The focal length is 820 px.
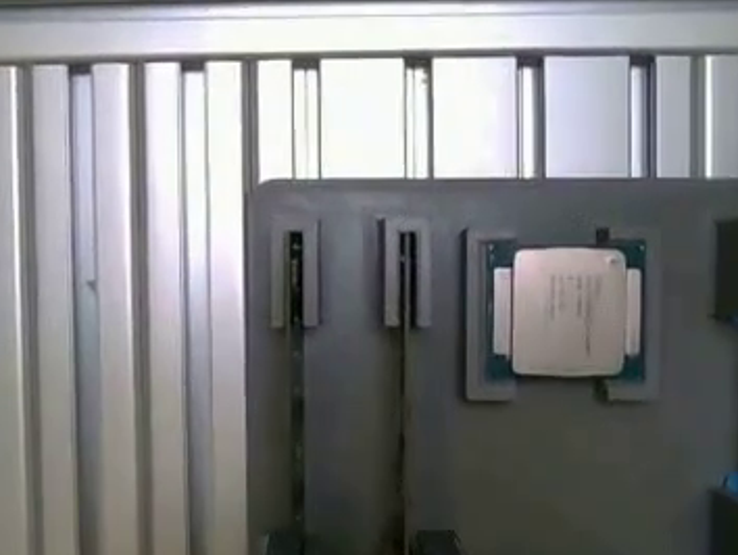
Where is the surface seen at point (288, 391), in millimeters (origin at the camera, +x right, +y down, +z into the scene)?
(-28, 40, 284)

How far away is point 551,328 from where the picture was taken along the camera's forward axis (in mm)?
276

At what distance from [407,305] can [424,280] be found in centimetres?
1.0

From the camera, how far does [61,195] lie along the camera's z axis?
11.32 inches

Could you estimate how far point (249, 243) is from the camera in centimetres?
28.7

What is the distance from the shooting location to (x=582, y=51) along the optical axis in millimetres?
302

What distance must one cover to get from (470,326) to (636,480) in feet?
0.269

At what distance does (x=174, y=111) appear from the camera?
0.291 meters

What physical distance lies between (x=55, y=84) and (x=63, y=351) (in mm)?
96

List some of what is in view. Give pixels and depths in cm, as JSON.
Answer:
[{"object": "processor", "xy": [568, 311], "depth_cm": 27.7}, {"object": "gray holder", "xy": [568, 508], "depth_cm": 29.0}]

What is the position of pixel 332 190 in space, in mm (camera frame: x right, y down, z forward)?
(-13, -30, 286)

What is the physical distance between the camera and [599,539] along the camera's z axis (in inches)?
11.44

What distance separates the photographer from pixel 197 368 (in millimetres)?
293

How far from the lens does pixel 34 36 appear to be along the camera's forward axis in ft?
0.936

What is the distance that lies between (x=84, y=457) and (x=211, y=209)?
10.1cm
